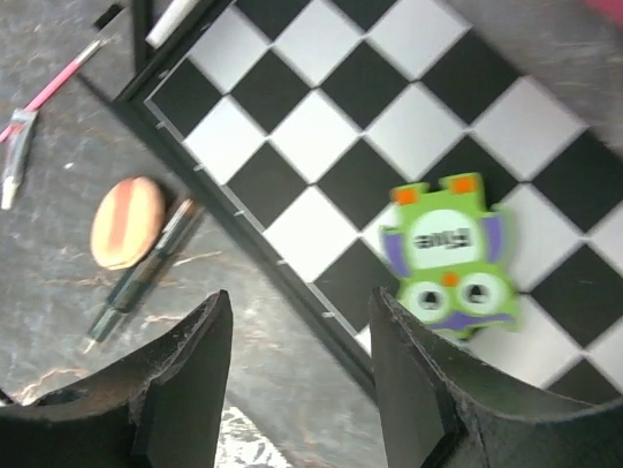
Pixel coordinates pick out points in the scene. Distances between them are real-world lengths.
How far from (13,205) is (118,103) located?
0.132 metres

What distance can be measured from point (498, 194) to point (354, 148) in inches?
2.83

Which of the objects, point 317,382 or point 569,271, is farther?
point 317,382

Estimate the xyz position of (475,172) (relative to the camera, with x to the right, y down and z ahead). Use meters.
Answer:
(0.076, -0.029, 0.233)

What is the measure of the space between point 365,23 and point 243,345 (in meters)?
0.191

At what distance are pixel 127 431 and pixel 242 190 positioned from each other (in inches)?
8.27

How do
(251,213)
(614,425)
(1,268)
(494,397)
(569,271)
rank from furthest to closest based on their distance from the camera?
(1,268), (251,213), (569,271), (494,397), (614,425)

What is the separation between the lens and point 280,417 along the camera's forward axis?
28.8 cm

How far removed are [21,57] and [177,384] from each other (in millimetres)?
369

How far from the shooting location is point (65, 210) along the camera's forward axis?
340mm

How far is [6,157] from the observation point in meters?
0.358

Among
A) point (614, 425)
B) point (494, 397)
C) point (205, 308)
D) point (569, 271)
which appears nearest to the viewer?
point (614, 425)

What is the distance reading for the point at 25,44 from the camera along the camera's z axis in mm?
361

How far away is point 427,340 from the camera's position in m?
0.103

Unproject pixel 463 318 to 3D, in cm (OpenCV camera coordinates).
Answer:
(6.5, 3.6, 21.2)

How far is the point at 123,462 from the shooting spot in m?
0.060

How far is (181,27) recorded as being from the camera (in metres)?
0.282

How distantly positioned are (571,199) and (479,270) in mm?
54

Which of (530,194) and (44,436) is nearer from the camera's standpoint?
(44,436)

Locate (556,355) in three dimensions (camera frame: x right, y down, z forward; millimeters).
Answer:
(108, 54, 218)

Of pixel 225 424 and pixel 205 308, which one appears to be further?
pixel 225 424

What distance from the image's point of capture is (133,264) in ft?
0.981

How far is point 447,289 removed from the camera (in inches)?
8.46
